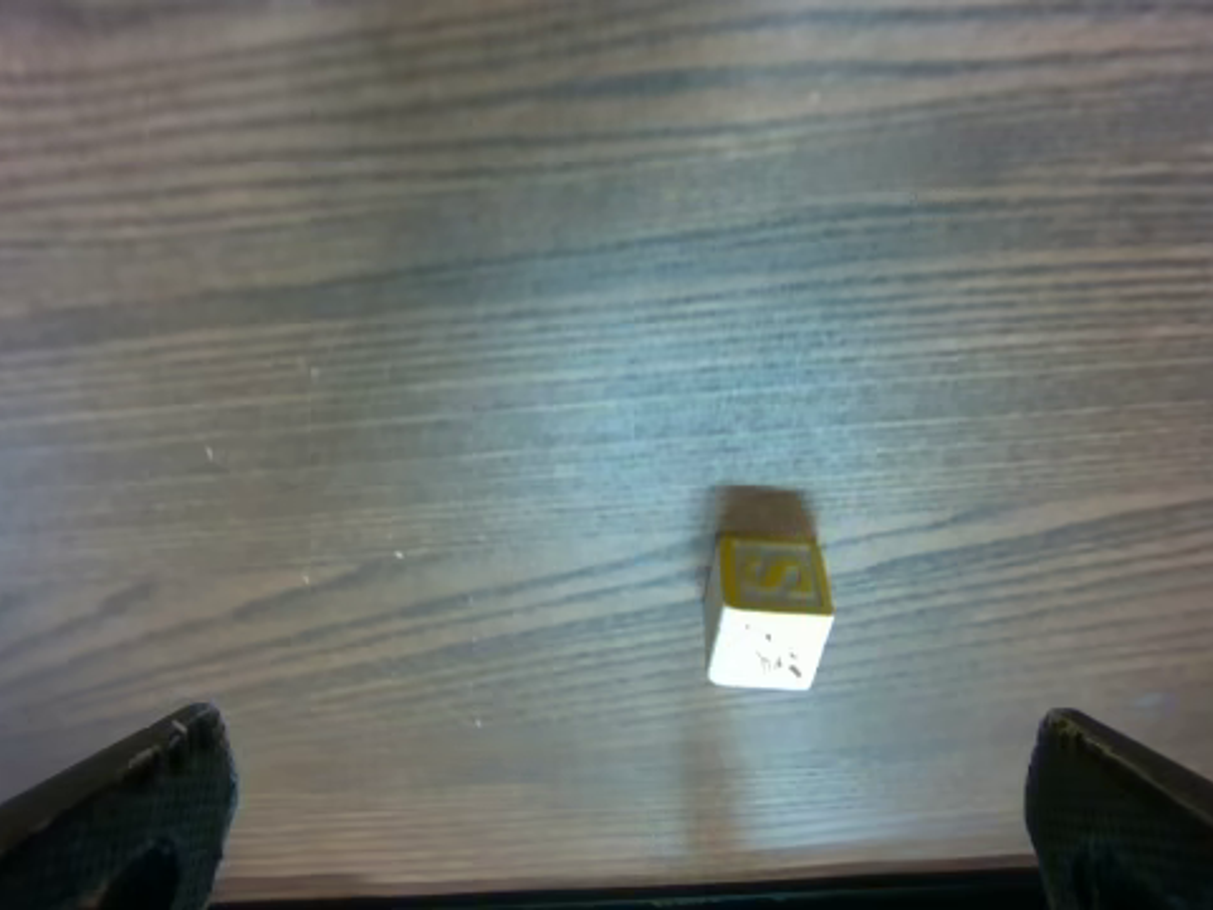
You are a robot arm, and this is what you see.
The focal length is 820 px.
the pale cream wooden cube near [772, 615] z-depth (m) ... 0.214
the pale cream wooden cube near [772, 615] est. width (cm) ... 3.3
